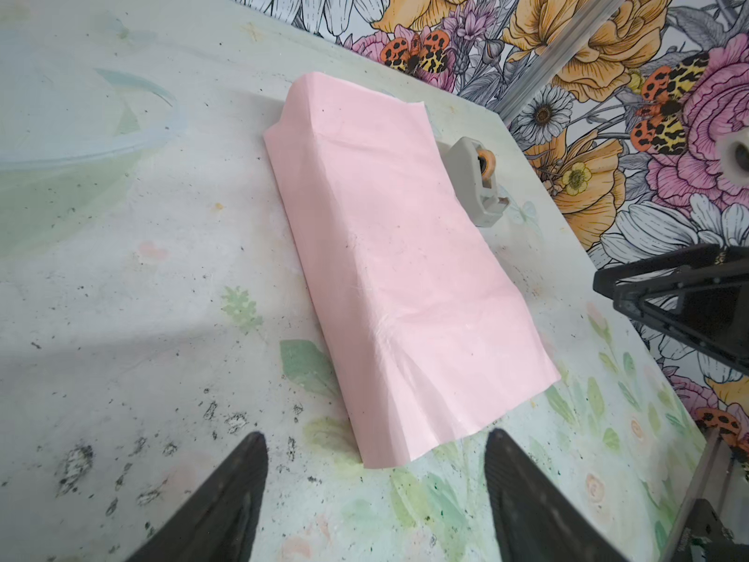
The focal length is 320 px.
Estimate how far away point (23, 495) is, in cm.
13.6
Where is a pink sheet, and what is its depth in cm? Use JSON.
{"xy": [437, 352], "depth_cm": 18.6}
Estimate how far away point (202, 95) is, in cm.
29.8
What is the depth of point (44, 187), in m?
0.194
